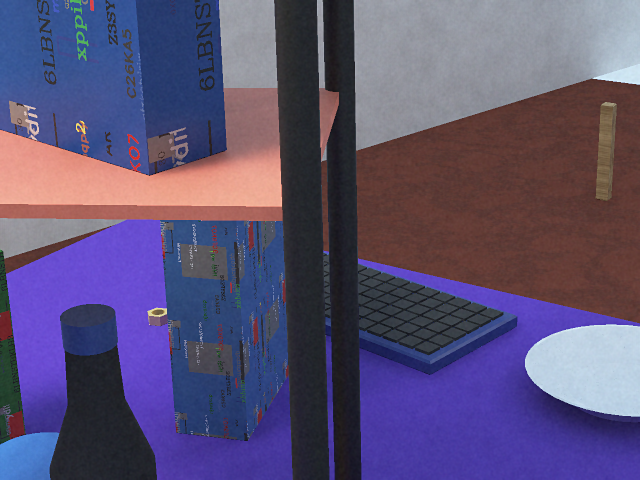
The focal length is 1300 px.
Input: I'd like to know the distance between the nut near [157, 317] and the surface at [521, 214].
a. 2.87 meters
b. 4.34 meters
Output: a
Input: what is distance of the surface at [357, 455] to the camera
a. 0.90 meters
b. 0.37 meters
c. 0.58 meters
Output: a
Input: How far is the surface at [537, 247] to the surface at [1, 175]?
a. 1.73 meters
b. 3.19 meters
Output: b
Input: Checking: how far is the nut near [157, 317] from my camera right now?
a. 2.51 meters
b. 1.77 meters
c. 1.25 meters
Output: c
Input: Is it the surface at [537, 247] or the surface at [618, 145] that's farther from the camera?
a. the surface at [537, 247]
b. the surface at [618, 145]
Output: b
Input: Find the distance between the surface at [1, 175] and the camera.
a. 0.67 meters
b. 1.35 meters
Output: a
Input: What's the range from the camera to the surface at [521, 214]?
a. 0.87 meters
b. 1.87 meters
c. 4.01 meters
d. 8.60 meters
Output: c
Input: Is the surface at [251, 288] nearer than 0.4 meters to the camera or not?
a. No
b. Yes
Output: a
